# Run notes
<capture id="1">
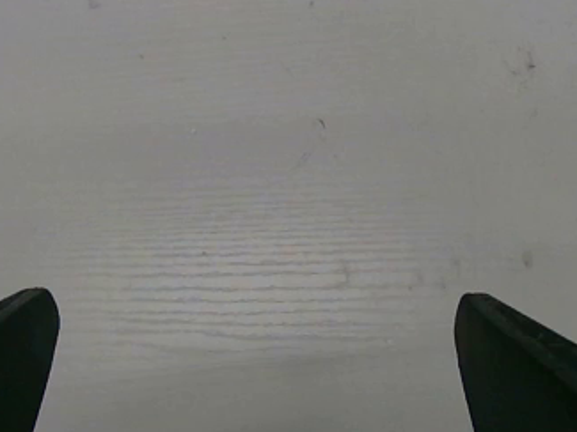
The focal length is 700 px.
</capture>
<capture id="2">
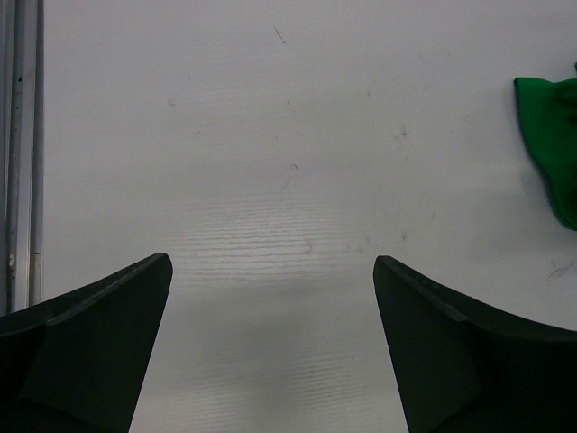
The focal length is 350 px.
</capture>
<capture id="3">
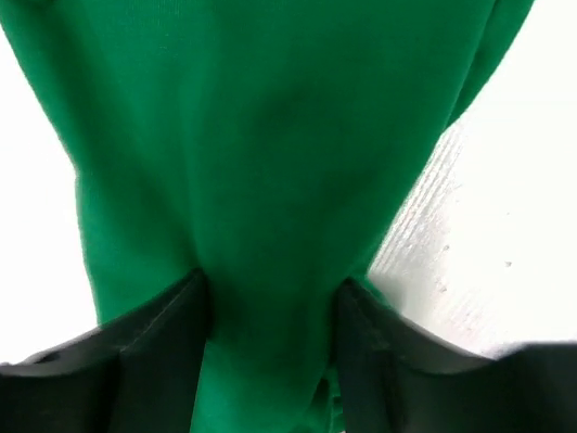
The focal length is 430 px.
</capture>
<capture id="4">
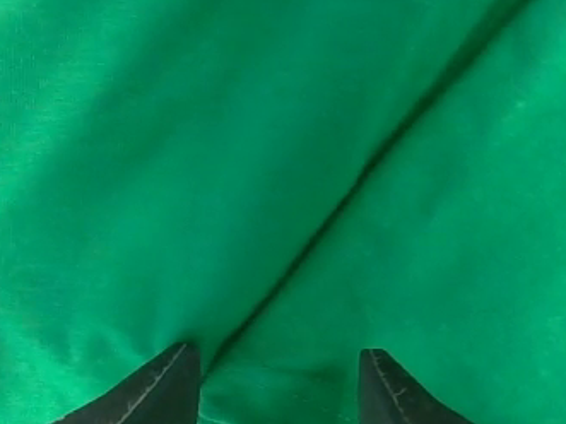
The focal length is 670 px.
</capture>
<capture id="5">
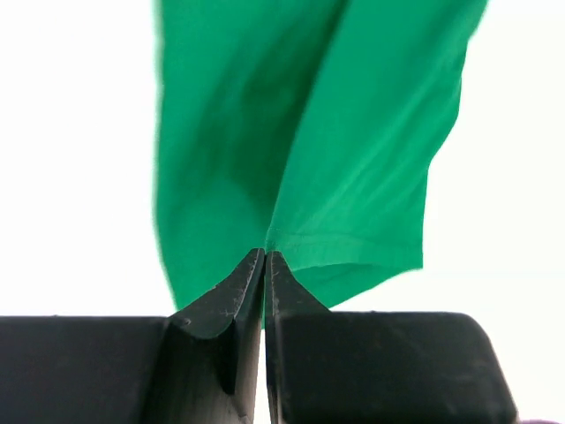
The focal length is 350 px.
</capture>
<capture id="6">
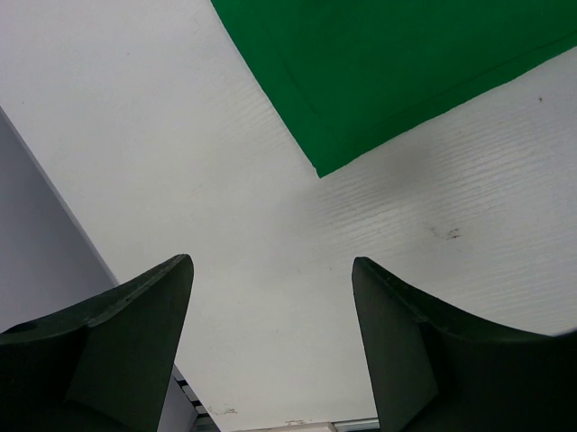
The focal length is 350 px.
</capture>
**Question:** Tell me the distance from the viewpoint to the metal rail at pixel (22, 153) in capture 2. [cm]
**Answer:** 28.5

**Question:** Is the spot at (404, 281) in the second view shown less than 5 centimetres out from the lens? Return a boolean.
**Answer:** false

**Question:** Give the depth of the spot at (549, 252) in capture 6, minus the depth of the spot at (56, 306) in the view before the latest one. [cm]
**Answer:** -5.7

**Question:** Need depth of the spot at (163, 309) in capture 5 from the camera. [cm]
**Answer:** 27.9

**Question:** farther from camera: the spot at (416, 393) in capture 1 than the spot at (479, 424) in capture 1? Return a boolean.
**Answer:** true

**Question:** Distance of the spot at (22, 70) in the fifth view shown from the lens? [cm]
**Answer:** 22.0

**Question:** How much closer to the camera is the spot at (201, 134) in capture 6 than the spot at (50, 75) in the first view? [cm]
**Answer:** 4.7

